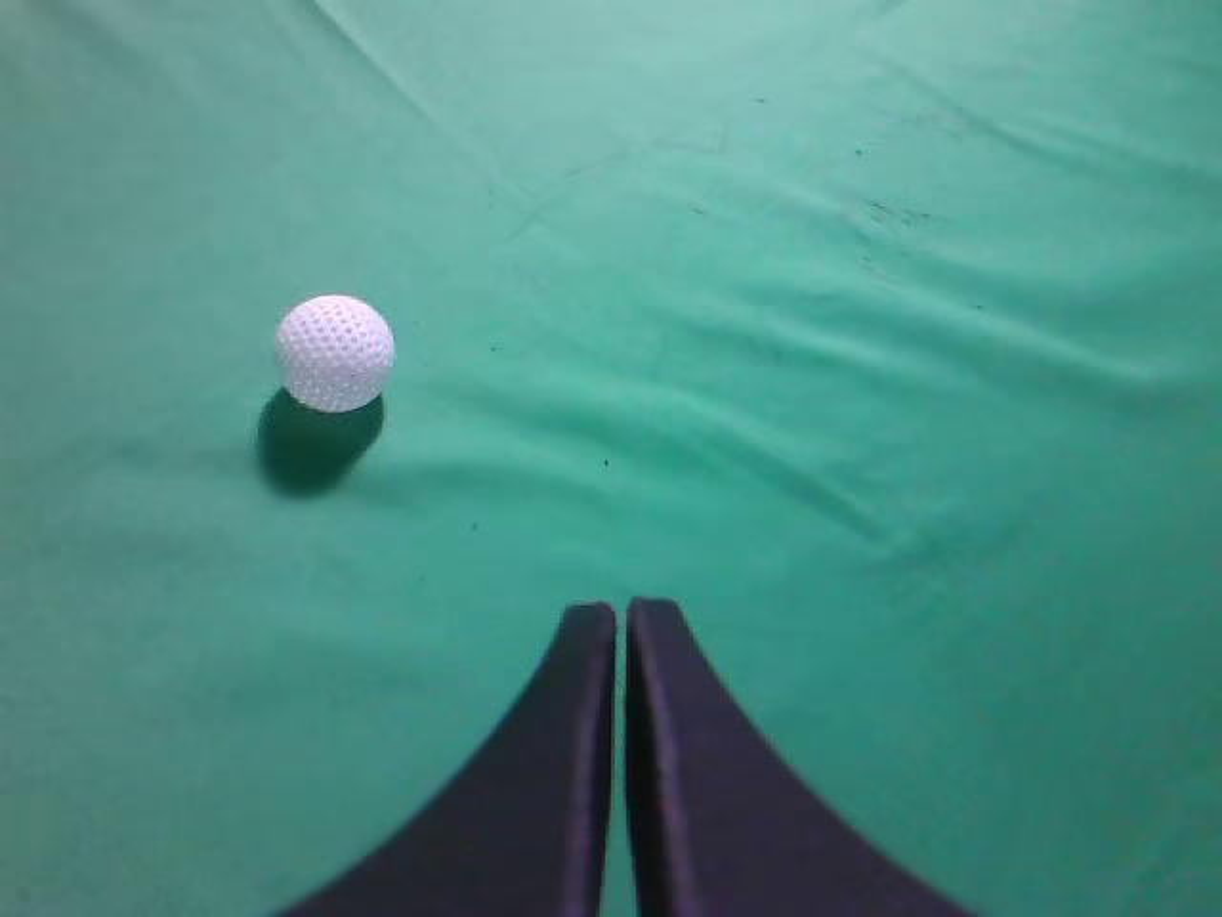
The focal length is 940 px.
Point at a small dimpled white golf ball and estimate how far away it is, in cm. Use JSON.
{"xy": [333, 342], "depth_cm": 30.8}
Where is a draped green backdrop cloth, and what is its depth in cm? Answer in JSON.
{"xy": [804, 314], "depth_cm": 39.1}
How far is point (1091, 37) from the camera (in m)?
0.516
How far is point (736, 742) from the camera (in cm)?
8.5
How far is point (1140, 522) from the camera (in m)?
0.363
